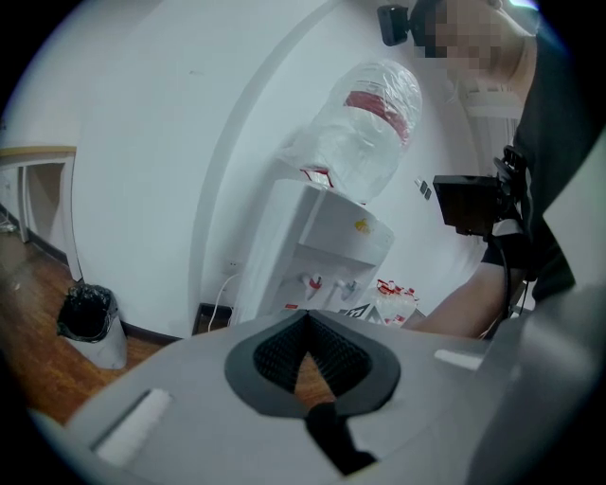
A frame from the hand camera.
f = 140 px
Operator: Is the surface at [406, 286] farther from the camera than the surface at [200, 329], or is it the other way around?
Robot: the surface at [406, 286]
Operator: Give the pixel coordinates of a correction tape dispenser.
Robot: not in frame
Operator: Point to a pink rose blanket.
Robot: no pink rose blanket visible
Operator: Give a pixel on the dispenser, and its distance along the optical axis in cm.
Robot: [323, 246], 27.8 centimetres
